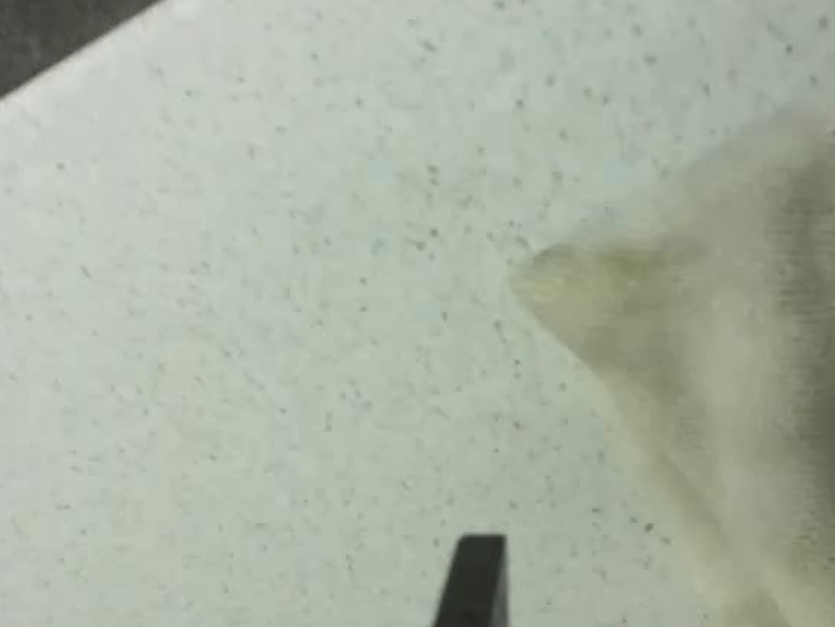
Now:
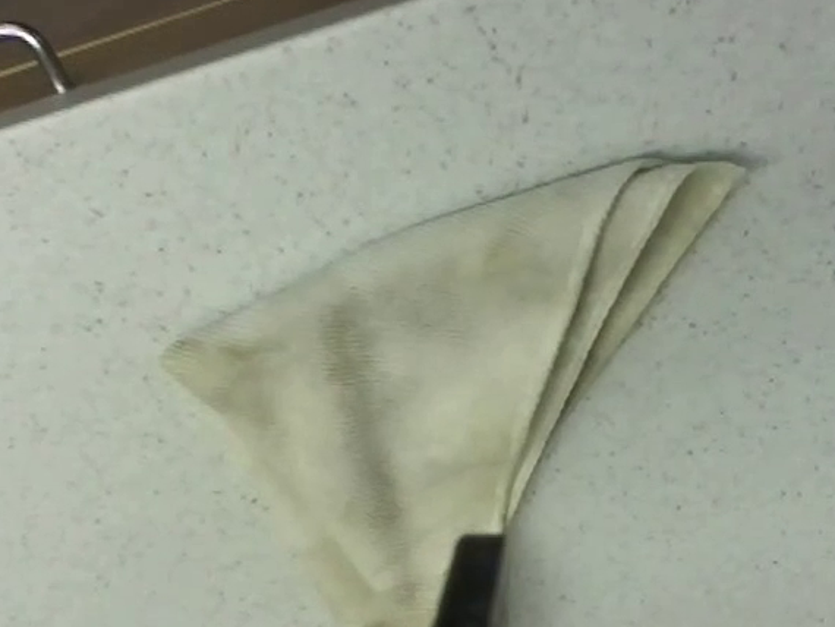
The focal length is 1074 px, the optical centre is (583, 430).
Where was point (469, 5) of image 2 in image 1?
out of view
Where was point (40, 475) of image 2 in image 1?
[364, 471]
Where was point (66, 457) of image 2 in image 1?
[396, 446]
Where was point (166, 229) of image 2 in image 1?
[527, 65]
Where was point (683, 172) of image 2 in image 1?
out of view
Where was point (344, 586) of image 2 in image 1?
out of view
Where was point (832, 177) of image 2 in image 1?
out of view
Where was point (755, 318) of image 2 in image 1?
out of view
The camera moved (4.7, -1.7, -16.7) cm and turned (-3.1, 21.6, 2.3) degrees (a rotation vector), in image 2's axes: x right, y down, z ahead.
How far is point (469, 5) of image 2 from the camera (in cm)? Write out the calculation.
In image 1: out of view, so can't triangulate
Depth by eye ≈ 32.4 cm
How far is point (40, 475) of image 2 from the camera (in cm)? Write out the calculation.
In image 1: (364, 471)
Lens distortion: small
Corrected for the turn = (364, 471) rotated by (3.1, -21.6, -2.3) degrees = (-116, 434)
Shift in x = -116 - 40 = -156 px
Pixels from centre = -116 - 583 = -699 px
Depth = (focal length * move right - pixels from centre * move ahead) / shift = (1074 * 4.7 - (-699) * (-16.7)) / (-156) = (5047.8 - 11673.3) / (-156) = -6625.5 / (-156) = 42.5 cm
